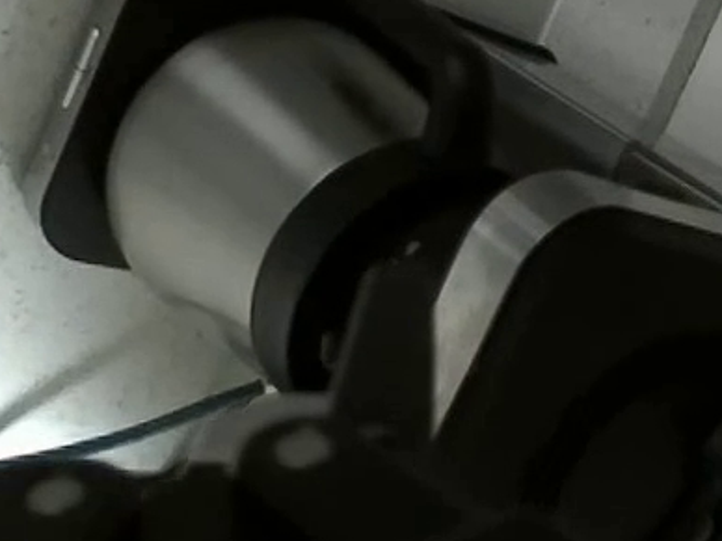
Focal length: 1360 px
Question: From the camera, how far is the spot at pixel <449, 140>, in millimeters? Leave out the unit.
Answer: 532

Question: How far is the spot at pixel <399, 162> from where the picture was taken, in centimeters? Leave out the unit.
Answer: 53.1

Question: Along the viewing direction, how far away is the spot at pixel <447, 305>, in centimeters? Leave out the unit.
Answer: 41.5

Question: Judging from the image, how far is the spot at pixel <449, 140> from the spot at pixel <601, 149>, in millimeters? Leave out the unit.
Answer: 90

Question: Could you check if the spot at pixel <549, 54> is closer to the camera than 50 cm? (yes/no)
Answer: no

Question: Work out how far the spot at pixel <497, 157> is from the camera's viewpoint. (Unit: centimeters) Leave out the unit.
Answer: 55.1

